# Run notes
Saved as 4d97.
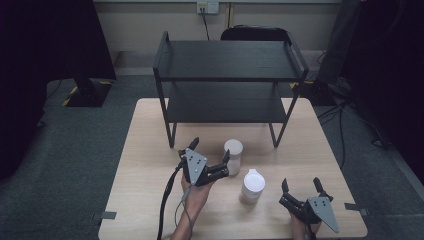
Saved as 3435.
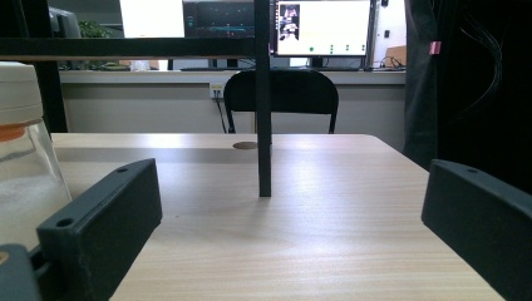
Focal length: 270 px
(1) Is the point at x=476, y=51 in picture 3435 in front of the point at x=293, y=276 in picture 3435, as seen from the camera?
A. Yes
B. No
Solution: B
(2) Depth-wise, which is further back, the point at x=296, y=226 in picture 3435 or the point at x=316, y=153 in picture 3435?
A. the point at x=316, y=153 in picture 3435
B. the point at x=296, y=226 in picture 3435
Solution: A
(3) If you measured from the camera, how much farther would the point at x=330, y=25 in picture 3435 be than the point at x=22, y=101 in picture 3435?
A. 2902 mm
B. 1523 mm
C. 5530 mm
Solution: B
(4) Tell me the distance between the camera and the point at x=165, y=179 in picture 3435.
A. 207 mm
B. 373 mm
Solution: B
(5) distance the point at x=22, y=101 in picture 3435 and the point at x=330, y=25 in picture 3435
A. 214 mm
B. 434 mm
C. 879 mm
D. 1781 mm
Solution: D
